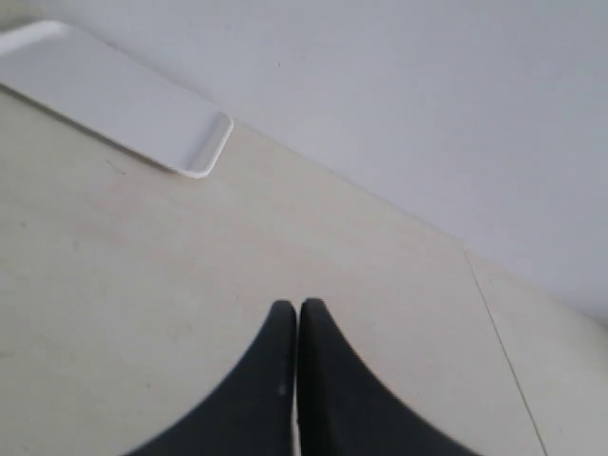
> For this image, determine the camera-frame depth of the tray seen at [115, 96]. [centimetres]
About 54.8 cm from the camera.
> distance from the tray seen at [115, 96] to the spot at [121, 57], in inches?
approx 4.3 in
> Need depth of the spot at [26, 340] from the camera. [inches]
Looks like 11.2 in.
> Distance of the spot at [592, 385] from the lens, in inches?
I'd say 23.8 in.
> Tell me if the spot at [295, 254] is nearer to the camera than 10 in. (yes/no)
no
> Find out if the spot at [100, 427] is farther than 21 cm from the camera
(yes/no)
yes
